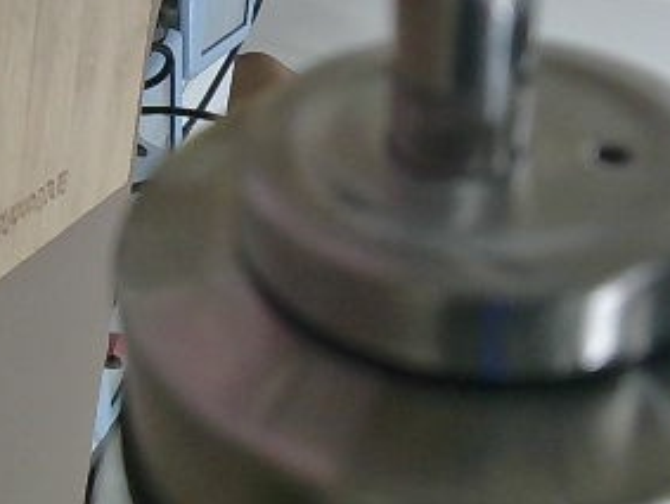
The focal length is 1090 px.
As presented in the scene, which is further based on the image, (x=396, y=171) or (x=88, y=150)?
(x=88, y=150)

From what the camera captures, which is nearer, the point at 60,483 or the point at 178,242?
the point at 178,242

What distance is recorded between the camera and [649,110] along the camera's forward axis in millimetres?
150

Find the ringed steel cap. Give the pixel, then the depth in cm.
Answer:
(495, 325), 11.5 cm

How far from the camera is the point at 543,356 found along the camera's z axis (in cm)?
11.7

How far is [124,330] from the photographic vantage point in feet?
0.43

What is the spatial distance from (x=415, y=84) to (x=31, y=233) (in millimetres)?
320

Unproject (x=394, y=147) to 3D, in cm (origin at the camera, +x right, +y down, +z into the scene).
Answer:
(0.7, -1.2, 13.0)

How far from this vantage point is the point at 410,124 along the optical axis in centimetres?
12.6

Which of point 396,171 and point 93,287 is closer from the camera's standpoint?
point 396,171

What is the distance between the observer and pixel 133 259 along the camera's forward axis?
13.8 centimetres

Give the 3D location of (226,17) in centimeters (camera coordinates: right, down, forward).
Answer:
(-10.4, -22.3, 103.2)

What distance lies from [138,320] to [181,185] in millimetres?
26

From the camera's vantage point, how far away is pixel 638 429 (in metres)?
0.12

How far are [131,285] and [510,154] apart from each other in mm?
48

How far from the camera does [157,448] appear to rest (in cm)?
12.6

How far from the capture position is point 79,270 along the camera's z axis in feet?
1.76
